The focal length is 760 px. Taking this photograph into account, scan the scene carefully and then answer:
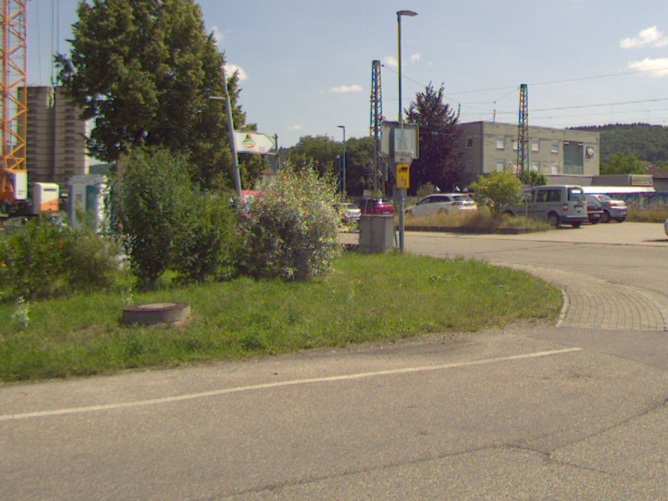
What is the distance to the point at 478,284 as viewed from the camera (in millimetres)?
13008

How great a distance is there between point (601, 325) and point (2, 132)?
112 feet

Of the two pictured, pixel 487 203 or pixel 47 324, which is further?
pixel 487 203

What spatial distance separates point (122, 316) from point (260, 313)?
1619mm

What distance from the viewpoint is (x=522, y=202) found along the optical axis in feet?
111

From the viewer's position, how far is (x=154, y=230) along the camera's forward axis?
1382 centimetres

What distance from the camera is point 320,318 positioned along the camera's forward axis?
9.49 m

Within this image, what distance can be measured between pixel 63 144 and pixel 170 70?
1299cm

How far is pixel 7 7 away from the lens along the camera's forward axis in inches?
1467

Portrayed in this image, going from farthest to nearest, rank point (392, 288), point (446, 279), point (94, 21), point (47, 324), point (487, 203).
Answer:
point (487, 203)
point (94, 21)
point (446, 279)
point (392, 288)
point (47, 324)

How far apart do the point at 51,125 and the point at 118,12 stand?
13981 mm

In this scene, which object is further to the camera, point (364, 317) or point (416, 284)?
point (416, 284)

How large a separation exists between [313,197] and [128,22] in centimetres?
1657

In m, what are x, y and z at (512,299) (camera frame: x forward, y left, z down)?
(11.42, -2.73, 0.72)

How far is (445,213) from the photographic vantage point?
115 feet

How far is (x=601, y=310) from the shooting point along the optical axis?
10264 mm

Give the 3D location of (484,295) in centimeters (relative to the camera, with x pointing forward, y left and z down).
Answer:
(1157, -230, 66)

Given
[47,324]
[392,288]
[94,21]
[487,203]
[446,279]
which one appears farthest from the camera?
[487,203]

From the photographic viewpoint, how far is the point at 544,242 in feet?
77.8

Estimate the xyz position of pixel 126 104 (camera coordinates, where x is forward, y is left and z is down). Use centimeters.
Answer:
(2887, 750, -520)

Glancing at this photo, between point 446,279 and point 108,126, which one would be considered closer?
point 446,279

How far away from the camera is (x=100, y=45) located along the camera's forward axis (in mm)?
28424

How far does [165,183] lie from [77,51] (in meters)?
18.2
